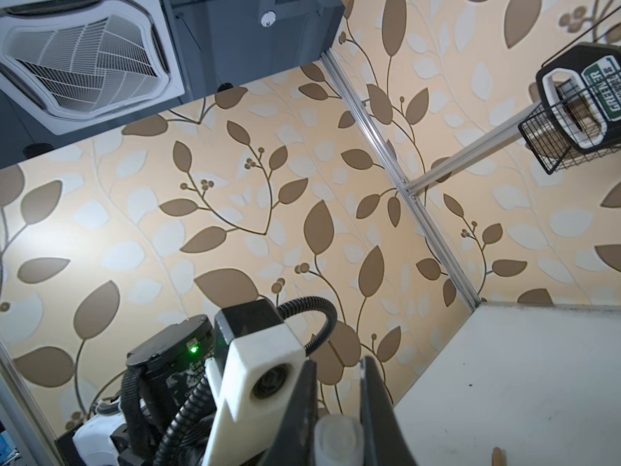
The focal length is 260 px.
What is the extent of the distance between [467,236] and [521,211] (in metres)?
0.18

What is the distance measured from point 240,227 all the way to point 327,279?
27.5 cm

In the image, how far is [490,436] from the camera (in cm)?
44.1

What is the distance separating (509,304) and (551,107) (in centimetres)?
58.0

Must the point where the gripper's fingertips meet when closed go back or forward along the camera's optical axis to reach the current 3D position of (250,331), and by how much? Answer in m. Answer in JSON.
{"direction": "forward", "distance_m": 0.035}

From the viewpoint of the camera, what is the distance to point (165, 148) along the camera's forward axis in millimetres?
711

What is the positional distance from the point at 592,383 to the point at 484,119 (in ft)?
1.68

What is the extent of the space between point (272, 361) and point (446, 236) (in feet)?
2.77

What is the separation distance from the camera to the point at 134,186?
2.219ft

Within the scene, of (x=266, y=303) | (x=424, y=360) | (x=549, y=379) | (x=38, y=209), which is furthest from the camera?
(x=424, y=360)

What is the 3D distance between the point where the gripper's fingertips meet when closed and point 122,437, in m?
0.29

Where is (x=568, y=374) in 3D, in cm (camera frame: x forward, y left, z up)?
(43.6, -47.1, -24.2)

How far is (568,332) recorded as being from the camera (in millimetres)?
506

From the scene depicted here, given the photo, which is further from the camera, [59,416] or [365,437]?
[59,416]

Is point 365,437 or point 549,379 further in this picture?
point 549,379

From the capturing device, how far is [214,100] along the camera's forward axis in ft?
2.52

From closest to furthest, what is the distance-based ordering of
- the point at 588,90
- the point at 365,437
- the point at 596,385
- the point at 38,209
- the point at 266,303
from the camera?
1. the point at 365,437
2. the point at 266,303
3. the point at 588,90
4. the point at 596,385
5. the point at 38,209

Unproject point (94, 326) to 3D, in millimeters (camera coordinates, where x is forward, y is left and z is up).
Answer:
(606, 451, -182)

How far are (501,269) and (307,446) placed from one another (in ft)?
2.76

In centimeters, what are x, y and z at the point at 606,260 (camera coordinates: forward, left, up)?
(47.9, -60.8, -5.4)

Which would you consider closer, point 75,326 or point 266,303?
point 266,303

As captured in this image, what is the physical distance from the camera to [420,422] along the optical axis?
1.854ft

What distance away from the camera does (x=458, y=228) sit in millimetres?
764

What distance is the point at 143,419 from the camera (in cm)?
21.2

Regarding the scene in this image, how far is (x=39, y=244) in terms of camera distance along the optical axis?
0.61 meters

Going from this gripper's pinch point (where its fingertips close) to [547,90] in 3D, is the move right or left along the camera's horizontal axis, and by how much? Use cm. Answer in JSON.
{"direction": "right", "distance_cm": 31.6}

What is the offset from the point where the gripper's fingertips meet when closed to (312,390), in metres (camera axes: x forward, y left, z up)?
(-0.017, 0.008, 0.005)
